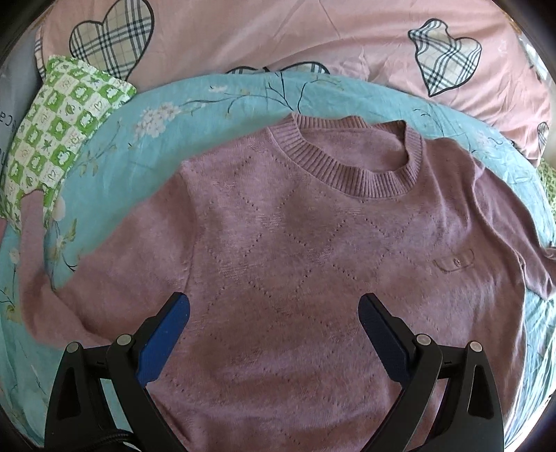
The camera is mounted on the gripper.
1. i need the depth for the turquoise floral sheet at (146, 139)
Approximately 250 mm
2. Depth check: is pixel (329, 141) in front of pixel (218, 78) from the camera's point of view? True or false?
True
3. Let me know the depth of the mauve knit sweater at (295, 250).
Approximately 187 mm
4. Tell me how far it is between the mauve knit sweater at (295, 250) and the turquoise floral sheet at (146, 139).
Approximately 263 mm
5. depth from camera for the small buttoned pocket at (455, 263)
Approximately 167 mm
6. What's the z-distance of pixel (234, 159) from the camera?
Approximately 210 mm
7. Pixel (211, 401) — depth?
Approximately 140 mm
